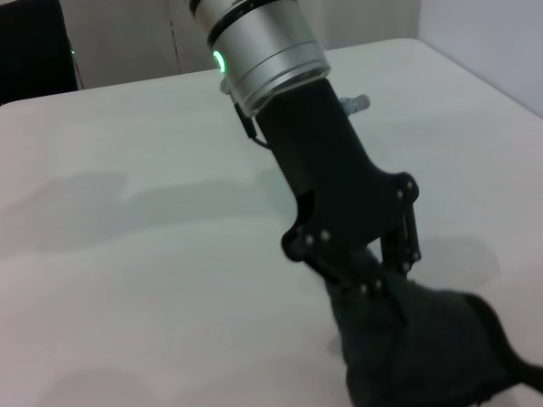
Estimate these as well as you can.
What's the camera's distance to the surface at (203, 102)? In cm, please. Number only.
66.6
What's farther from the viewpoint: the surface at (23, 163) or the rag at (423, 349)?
surface at (23, 163)
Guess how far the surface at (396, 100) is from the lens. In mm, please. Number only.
642
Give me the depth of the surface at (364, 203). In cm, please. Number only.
27.4
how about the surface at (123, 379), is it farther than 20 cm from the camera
Yes.
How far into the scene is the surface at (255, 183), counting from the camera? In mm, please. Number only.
522
